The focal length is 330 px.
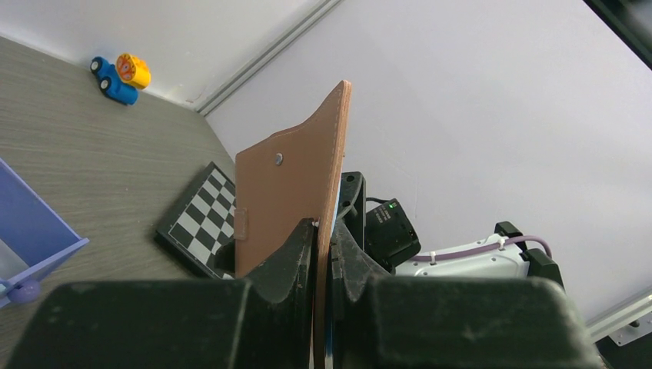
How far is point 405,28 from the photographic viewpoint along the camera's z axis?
33.28 inches

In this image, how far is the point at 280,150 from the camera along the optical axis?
0.590 feet

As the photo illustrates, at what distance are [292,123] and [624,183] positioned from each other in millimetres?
795

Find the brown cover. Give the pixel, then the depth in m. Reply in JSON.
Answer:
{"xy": [288, 200], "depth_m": 0.167}

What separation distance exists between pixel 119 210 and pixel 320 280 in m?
0.440

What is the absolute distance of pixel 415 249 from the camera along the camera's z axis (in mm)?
384

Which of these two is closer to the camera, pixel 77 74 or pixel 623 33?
pixel 77 74

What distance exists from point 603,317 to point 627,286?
87mm

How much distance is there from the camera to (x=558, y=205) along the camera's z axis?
75.9 centimetres

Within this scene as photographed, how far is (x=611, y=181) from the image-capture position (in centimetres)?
73.8

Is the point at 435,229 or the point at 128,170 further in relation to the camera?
the point at 435,229

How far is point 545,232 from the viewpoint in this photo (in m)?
0.763

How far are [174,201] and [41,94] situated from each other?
0.770ft

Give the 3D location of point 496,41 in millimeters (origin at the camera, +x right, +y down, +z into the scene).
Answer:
(414, -350, 797)

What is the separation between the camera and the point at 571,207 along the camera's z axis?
75.3 centimetres

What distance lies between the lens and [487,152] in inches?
31.32

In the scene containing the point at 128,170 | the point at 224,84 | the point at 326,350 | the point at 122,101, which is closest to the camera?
the point at 326,350

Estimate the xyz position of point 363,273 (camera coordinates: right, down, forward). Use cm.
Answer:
(1.0, 2.3, 8.6)
